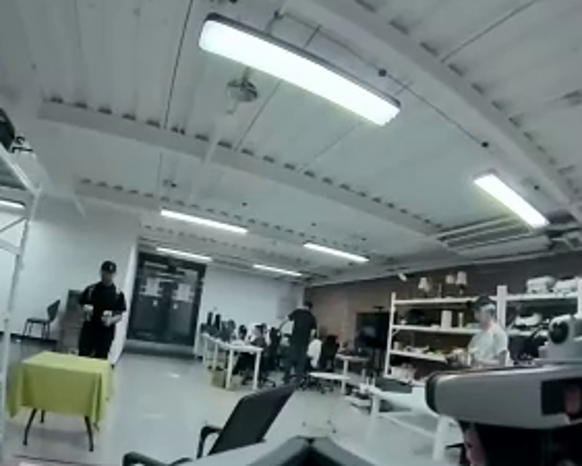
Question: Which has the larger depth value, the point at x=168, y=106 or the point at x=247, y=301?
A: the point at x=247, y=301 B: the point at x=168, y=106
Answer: A

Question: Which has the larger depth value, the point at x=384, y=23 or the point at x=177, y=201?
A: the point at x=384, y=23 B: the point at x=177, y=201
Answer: B

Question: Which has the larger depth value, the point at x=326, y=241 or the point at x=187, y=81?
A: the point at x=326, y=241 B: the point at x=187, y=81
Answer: A

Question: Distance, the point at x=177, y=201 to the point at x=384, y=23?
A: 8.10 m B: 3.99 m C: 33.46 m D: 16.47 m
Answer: B

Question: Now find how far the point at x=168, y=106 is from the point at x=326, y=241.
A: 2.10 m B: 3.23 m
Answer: B

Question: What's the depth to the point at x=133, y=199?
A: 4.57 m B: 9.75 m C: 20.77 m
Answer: A

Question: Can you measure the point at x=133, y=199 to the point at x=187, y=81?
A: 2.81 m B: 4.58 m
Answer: A

